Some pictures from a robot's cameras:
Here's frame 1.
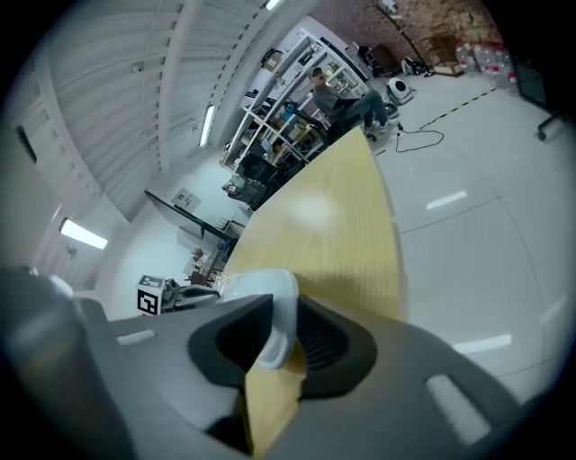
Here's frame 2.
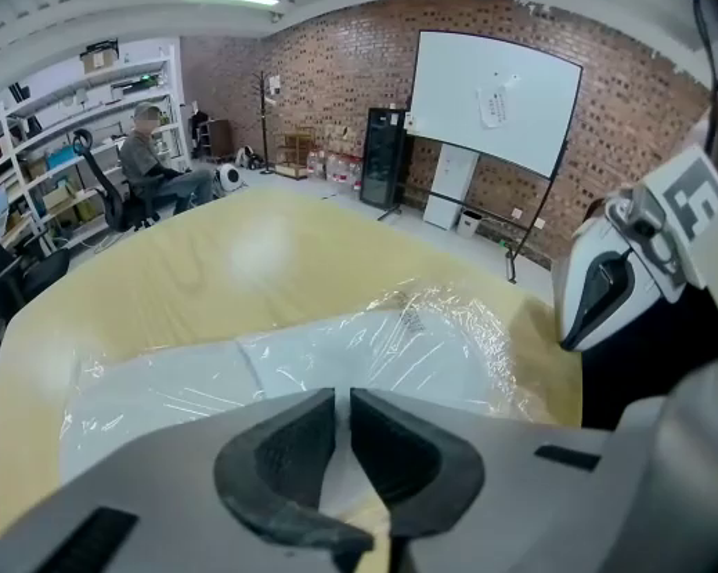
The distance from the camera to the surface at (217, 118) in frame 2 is 3.62m.
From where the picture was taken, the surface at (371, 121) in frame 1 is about 1.43m away.
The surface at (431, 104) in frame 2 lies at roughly 1.26m from the camera.
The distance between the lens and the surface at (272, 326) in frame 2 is 0.16m.
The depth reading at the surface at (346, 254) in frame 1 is 0.13m.
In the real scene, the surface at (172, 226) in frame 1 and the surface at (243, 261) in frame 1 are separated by 3.19m, point to point.
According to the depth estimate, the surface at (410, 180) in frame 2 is 2.30m from the camera.
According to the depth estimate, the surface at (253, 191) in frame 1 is 2.38m from the camera.
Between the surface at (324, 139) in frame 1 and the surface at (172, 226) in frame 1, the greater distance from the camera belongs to the surface at (172, 226) in frame 1.
